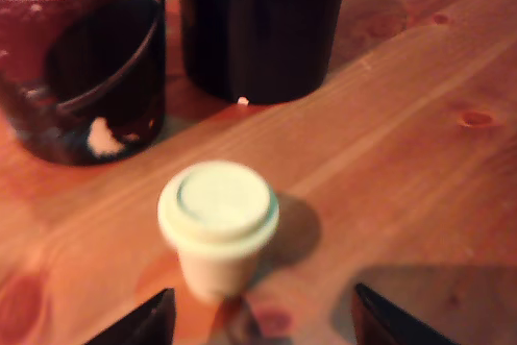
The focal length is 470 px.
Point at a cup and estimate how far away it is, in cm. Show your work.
Location: (217, 207)
Edge pixels: (175, 248), (276, 200)
Size in pixels = sqrt((276 - 175)^2 + (248 - 200)^2) = 112 px
Physical size ≈ 3.4 cm
Depth = focal length * physical size / size in pixels = 470 * 3.4 / 112 = 14.3 cm
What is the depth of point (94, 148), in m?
0.197
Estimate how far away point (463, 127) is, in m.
0.236
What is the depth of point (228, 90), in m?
0.237
